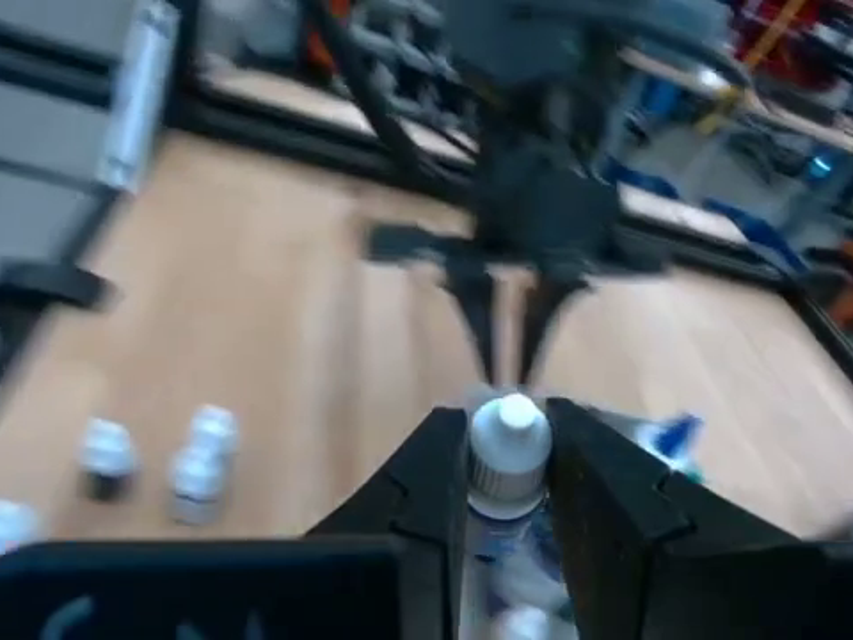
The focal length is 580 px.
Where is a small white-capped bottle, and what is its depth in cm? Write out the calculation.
Pixel: (199, 468)
Endpoints: (171, 482), (220, 490)
Span in the image = √((220 - 171)² + (490 - 482)²) = 50 px
Actual span ≈ 2.2 cm
Distance = focal length · actual span / span in the image = 580 · 2.2 / 50 = 25.5 cm
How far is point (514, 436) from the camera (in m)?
0.095
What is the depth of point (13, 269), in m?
0.338
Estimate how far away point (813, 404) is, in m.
0.557
